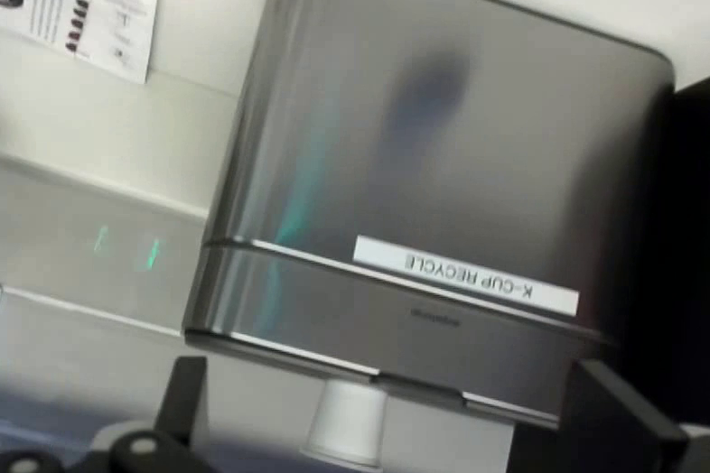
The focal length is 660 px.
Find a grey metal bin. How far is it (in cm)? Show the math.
Pixel: (425, 181)
Edge pixels: (229, 145), (628, 250)
Size in pixels = √((628 − 229)² + (250 − 145)²) = 413 px
Actual size ≈ 21.9 cm
Distance = focal length × actual size / size in pixels = 660 × 21.9 / 413 = 35.0 cm
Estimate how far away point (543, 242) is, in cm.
34.4
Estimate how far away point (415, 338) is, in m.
0.329
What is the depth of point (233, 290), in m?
0.322
